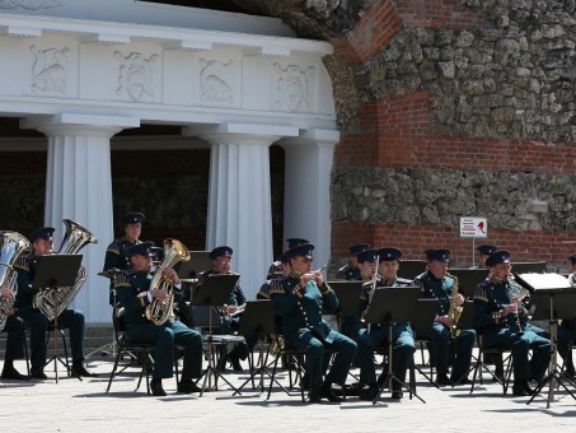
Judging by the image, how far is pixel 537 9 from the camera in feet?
86.8

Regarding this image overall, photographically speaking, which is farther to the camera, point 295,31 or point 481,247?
point 295,31

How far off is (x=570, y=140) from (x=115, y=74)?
282 inches

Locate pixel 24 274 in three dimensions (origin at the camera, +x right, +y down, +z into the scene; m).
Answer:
(-3.02, 0.66, 19.94)

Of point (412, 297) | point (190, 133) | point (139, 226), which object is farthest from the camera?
point (190, 133)

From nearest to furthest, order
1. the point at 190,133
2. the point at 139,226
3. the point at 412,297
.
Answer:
1. the point at 412,297
2. the point at 139,226
3. the point at 190,133

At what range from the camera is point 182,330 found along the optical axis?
1802 centimetres

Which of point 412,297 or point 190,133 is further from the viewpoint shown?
point 190,133

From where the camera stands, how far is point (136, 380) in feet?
65.1

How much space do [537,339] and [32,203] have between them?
13848 mm

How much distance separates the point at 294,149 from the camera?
2677 centimetres

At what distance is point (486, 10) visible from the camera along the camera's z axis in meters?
26.2

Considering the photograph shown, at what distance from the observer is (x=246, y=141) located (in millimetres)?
25576

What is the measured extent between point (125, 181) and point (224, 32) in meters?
5.77

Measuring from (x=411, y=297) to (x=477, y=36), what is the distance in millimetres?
9346

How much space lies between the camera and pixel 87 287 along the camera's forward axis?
2449 cm

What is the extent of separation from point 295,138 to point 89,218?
3.66 metres

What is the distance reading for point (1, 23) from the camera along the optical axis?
23.2m

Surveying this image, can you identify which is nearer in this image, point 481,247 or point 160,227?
point 481,247

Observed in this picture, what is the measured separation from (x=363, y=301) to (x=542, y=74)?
29.6 feet

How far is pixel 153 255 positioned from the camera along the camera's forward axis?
19.4 m

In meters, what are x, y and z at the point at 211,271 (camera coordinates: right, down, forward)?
(-0.90, 0.65, 20.47)

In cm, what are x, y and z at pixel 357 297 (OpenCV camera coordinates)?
(74, 86, 1838)
